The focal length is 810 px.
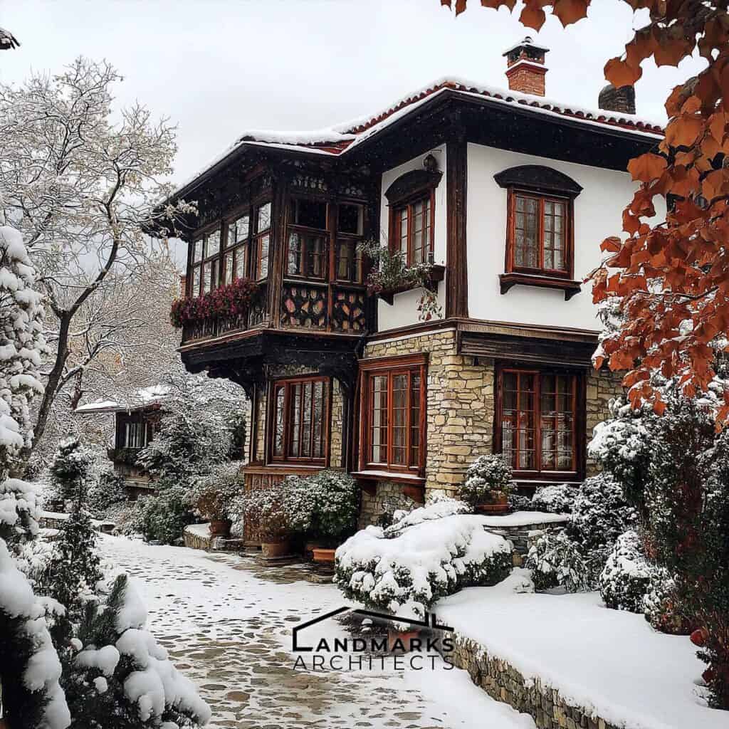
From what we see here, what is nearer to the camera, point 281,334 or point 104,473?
point 281,334

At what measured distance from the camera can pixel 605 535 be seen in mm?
10336

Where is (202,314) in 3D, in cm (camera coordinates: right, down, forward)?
(-296, -92, 1480)

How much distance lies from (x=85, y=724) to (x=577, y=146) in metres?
11.4

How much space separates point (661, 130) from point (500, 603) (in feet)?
28.6

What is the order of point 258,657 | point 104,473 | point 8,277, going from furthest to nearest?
point 104,473
point 258,657
point 8,277

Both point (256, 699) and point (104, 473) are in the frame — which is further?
point (104, 473)

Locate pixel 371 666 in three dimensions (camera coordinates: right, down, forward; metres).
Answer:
(0.07, 2.91, 7.79)

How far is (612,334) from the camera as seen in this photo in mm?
8492

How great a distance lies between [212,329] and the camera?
14867 mm

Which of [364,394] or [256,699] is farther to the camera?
[364,394]

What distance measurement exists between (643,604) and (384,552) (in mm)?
2662

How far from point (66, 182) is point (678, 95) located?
35.2 feet

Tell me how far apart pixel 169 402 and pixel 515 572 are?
44.3 ft

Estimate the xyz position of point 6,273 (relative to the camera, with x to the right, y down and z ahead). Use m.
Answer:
(-2.22, -0.56, 5.02)

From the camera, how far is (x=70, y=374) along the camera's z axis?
14.4 metres

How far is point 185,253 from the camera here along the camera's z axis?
19234 millimetres

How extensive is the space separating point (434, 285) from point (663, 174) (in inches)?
349

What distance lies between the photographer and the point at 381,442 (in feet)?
43.7

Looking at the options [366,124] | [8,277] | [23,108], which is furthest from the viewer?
[366,124]

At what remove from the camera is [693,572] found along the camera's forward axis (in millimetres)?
5668

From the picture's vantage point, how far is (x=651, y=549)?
26.1 feet

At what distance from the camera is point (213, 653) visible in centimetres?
793
